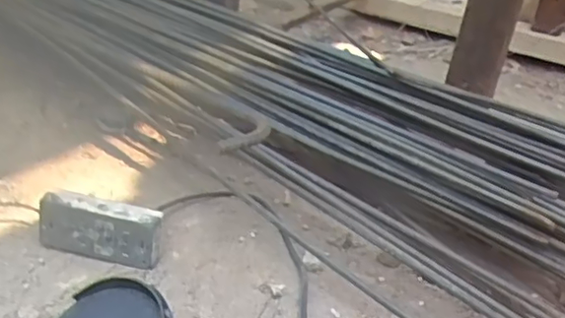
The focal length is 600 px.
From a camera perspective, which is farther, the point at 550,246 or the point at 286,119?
the point at 286,119

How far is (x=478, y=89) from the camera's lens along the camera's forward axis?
943mm

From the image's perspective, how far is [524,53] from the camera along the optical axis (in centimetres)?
144.5

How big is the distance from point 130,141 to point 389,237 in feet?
1.578

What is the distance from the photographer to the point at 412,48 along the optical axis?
1.501 m

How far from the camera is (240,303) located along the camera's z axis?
636 mm

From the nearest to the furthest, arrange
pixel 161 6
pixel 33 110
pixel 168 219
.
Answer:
pixel 168 219, pixel 33 110, pixel 161 6

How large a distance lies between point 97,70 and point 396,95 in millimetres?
480

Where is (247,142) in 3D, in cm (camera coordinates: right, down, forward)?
(-3.7, -1.7, 62.4)

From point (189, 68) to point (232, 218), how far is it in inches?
10.02

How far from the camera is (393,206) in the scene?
0.812m

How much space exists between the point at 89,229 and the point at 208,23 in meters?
0.474

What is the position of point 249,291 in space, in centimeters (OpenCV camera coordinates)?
(-3.5, 14.4, 65.4)

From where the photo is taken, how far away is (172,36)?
3.141 feet

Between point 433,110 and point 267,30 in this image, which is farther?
point 267,30

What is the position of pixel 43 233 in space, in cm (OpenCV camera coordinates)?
(-27.5, 8.6, 69.4)

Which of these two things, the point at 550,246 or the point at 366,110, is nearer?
the point at 550,246

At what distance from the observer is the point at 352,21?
165.2cm

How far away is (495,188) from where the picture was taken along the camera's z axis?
677 mm

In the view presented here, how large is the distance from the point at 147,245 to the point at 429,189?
33.0 cm

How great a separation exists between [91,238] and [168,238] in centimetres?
9.5

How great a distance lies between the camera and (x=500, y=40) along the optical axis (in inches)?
35.53

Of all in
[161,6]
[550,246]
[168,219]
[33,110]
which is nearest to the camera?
[550,246]
